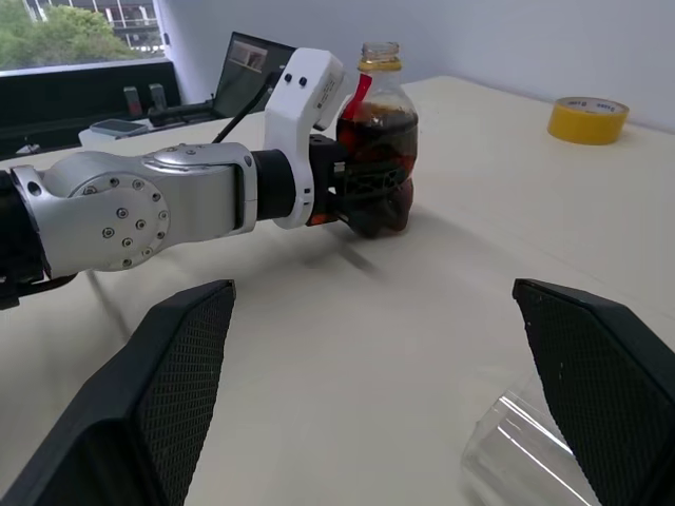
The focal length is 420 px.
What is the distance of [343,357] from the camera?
27.1 cm

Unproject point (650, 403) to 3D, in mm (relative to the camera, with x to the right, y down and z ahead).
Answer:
(46, 22, 60)

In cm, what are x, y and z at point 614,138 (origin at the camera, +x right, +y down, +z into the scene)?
(37.8, -15.5, 55.7)

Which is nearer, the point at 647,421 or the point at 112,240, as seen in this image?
the point at 647,421

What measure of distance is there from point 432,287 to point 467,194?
0.16 m

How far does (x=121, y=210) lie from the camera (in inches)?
9.07

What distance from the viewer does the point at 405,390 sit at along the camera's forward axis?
9.84 inches

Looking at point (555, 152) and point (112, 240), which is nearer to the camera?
point (112, 240)

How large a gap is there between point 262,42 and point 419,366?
0.88m

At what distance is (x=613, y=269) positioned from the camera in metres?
0.33

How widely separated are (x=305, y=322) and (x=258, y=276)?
0.212 ft

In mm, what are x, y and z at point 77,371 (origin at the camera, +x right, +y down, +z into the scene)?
(-165, 76, 266)

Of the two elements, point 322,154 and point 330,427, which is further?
point 322,154

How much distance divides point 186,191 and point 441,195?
0.915 feet

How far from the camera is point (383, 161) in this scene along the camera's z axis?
1.083ft

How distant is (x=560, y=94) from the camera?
68.6 centimetres

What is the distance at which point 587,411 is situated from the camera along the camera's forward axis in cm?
7.4

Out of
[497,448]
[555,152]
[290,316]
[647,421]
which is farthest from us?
[555,152]

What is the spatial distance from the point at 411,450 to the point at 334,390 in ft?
0.18

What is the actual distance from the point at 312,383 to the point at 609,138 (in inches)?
21.12

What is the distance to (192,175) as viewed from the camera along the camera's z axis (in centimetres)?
25.0

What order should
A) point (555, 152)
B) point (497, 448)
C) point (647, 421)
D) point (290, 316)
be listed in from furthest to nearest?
point (555, 152) > point (290, 316) > point (497, 448) > point (647, 421)

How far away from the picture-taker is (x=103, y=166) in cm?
22.3
